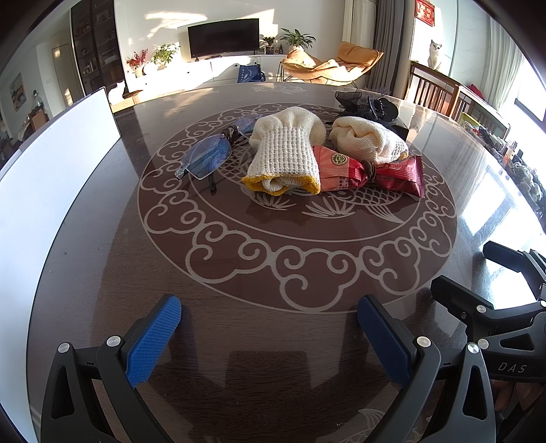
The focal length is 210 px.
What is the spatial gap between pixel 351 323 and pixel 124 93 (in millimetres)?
3393

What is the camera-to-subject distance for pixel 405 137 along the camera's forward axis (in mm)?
214

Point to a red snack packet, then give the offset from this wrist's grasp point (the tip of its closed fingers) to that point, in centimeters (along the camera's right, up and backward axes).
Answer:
(369,170), offset (8.5, 9.0, -2.5)

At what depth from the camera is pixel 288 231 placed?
0.488ft

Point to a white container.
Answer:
[51, 164]

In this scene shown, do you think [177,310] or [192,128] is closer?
[177,310]

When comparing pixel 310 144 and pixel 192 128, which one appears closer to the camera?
pixel 310 144

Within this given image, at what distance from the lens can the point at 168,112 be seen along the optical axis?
1.045 ft

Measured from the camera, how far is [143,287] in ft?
0.401

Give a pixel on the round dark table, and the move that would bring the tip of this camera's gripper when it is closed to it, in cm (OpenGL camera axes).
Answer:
[273, 273], offset (0.4, 1.2, 0.1)

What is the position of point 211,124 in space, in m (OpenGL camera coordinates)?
(-0.080, 0.158, -0.260)

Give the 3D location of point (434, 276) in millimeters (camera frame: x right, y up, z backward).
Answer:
(129, -31, -123)

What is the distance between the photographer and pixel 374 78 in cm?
175.6

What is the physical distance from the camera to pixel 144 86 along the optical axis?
1919 millimetres

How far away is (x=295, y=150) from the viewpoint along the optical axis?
15.1cm

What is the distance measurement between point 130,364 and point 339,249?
13.7 centimetres

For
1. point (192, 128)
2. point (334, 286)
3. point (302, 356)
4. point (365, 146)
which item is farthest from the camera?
point (192, 128)

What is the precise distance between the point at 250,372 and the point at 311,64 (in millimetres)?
2303

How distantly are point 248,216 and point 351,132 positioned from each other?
0.386ft

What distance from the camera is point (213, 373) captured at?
9.4 cm
